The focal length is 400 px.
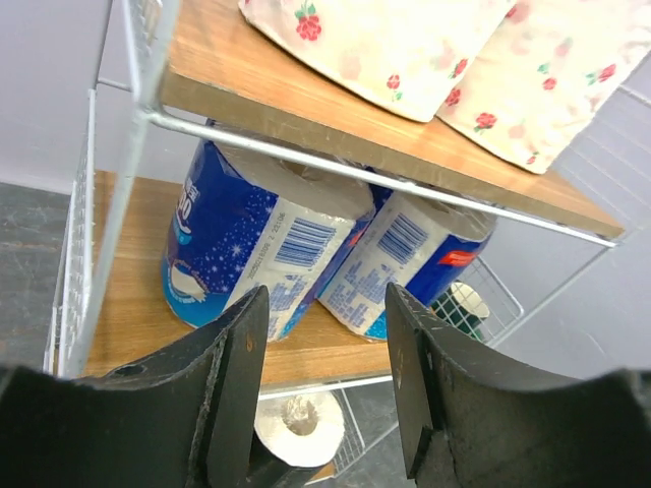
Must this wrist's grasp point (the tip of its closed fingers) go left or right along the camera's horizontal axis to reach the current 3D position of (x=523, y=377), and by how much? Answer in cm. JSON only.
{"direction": "right", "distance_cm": 3.3}

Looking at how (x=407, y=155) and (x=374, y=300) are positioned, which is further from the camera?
(x=374, y=300)

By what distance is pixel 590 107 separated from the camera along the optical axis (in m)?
0.211

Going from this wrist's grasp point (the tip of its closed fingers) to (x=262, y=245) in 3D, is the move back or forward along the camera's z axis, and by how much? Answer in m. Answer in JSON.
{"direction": "forward", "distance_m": 0.047}

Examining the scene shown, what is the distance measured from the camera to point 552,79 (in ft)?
0.647

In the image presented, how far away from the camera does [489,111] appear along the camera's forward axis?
20.9 cm

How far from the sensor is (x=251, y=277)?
20.9 centimetres

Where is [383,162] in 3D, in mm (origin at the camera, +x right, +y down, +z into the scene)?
(18, -28, 136)

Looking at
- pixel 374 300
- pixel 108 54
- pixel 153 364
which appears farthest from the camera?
pixel 108 54

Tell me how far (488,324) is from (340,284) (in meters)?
0.744

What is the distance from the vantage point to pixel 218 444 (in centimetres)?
8.1

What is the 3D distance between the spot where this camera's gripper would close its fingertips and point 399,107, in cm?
8.4

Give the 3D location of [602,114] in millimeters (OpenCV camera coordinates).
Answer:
(544, -263, 788)

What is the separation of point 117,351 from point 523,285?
0.855m

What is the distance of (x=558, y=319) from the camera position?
795 millimetres

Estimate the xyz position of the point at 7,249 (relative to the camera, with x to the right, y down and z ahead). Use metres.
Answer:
(-0.399, 0.005, 0.486)

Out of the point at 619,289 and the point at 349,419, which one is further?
the point at 619,289

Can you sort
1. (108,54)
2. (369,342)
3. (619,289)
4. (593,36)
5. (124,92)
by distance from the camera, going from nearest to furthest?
1. (593,36)
2. (369,342)
3. (108,54)
4. (124,92)
5. (619,289)

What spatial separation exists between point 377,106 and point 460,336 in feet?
0.351

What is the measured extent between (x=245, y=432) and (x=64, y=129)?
0.602m

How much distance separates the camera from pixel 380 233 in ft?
0.848

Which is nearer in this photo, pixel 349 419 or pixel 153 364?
pixel 153 364

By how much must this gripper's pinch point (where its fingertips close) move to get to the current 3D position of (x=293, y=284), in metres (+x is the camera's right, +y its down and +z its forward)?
(-0.019, 0.003, 0.071)

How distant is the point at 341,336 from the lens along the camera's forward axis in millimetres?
296

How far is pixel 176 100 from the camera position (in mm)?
97

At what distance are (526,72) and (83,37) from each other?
0.523 meters

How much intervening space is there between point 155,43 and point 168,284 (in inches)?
6.76
